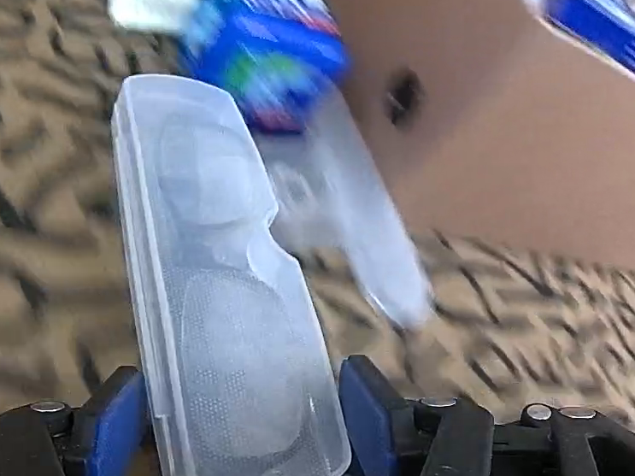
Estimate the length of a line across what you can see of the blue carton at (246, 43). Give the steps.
Actual size ≈ 6.5 cm
Endpoints: (190, 25), (342, 74)
Size in the image = √((342 - 190)² + (74 - 25)²) = 160 px
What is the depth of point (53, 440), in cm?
9.8
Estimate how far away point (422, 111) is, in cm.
25.8
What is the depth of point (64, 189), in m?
0.209
